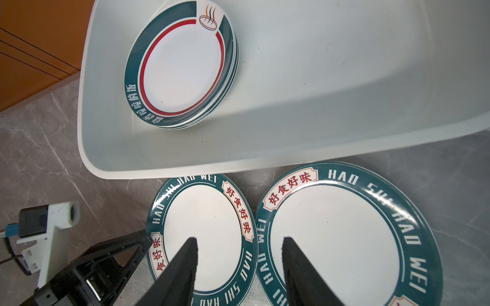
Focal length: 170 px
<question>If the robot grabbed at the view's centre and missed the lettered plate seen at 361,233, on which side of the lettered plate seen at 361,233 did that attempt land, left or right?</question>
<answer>left</answer>
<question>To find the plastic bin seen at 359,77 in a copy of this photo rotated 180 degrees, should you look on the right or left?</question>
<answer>left</answer>
